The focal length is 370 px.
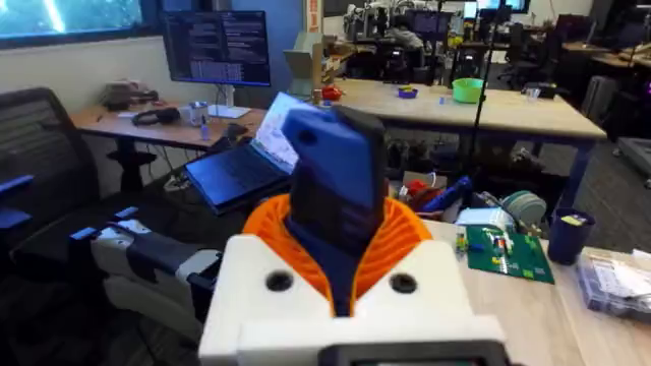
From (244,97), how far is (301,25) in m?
0.66

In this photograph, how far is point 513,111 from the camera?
2374 millimetres

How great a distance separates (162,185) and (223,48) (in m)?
1.48

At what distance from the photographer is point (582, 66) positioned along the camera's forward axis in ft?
15.92

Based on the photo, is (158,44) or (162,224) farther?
(158,44)

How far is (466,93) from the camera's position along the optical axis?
8.123ft

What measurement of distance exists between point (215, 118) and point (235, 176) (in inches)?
37.28

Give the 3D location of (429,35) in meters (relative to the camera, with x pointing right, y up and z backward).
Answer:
(1.240, 1.779, -4.631)

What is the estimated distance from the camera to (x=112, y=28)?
2.38 m

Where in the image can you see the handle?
(331, 193)

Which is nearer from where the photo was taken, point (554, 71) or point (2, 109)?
point (2, 109)

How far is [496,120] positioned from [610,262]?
5.218ft

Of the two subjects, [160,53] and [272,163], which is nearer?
[272,163]

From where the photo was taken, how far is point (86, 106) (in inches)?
87.22

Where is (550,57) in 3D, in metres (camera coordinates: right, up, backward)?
(3.119, 1.703, -5.251)

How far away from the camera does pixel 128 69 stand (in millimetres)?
2465

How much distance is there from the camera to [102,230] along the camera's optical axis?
0.52 m

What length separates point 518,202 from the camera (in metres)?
1.08
